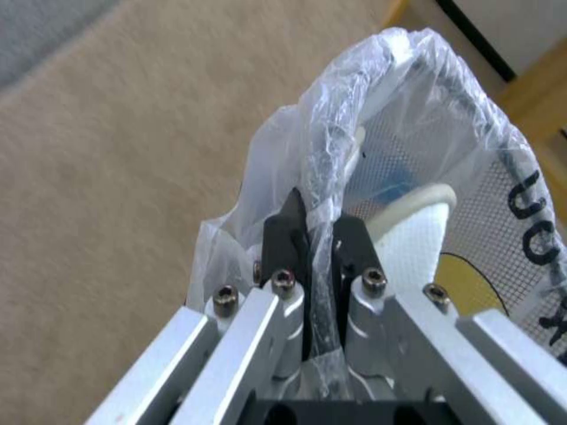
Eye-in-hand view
Tell me which of the spot at (372, 59) and the spot at (156, 389) sits nearer to the lens.
A. the spot at (372, 59) B. the spot at (156, 389)
B.
Tell me which of the spot at (26, 279) and the spot at (294, 28) sits nearer to the lens.
A. the spot at (26, 279) B. the spot at (294, 28)
A.
Tell me which of the spot at (29, 311) and the spot at (441, 69) sits nearer to the lens.
A. the spot at (29, 311) B. the spot at (441, 69)
B.
What's the as-the-crow-flies distance from the spot at (346, 116) to the spot at (156, 389)?
A. 0.20 m B. 0.09 m C. 0.41 m D. 0.85 m
B.
